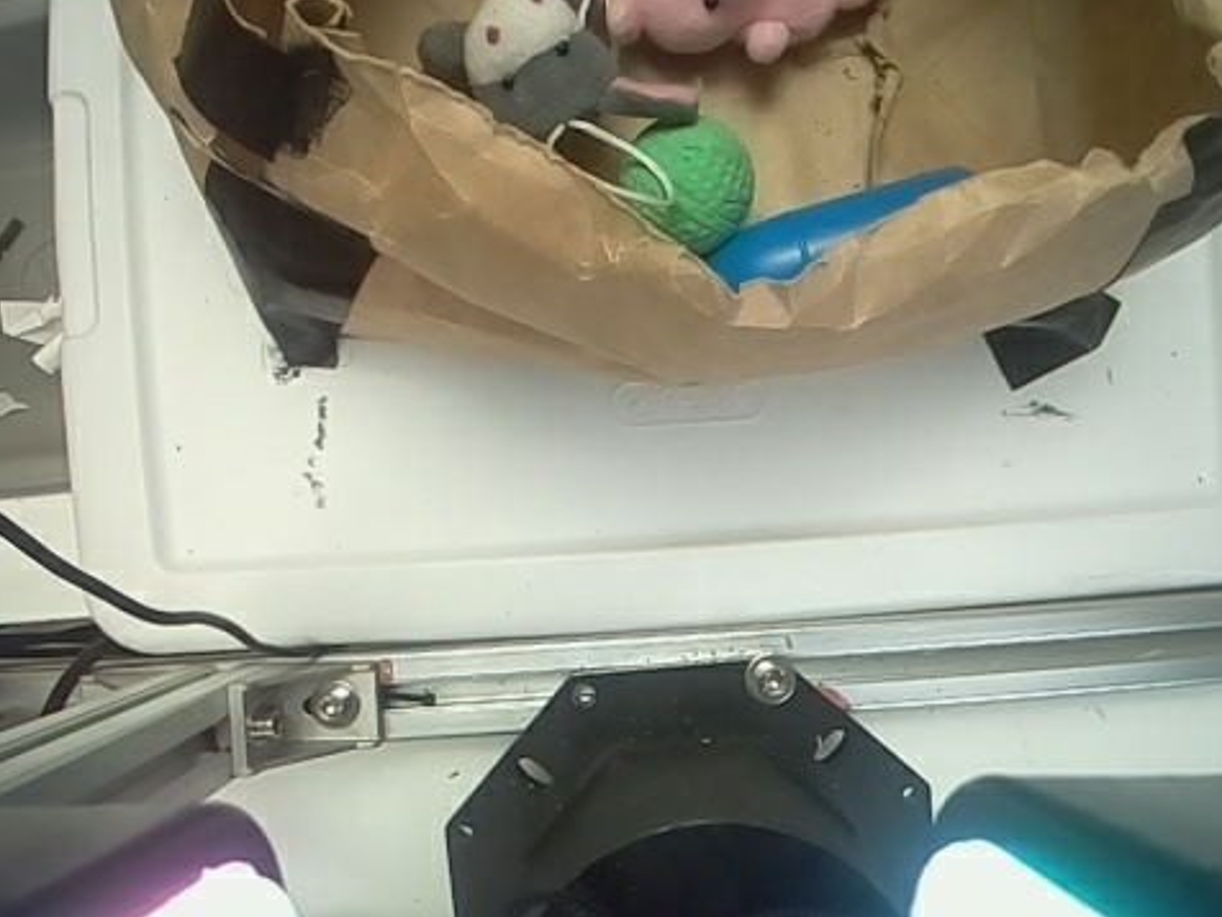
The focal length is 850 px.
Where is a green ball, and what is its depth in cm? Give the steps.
Location: (694, 178)
Edges: (643, 134), (744, 221)
Apparent size = √((744 - 643)² + (221 - 134)²) = 133 px
Physical size ≈ 3.9 cm
Distance = focal length × physical size / apparent size = 850 × 3.9 / 133 = 24.9 cm
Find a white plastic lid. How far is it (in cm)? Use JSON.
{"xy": [694, 486], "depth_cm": 29.1}
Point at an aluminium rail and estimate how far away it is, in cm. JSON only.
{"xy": [489, 684], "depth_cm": 30.5}
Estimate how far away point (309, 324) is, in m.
0.287
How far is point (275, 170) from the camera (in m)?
0.178
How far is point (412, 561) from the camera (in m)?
0.302
